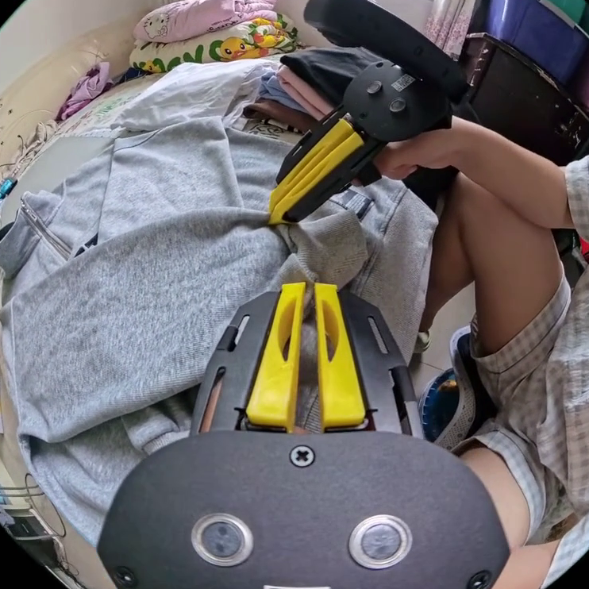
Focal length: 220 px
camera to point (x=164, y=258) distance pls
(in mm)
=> about 229mm
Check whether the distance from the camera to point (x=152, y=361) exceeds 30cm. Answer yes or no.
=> no
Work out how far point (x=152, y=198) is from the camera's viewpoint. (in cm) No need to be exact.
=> about 29cm
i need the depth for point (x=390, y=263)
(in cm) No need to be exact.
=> about 24cm
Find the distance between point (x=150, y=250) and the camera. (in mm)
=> about 231mm
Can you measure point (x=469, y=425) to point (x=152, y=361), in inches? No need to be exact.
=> about 24in
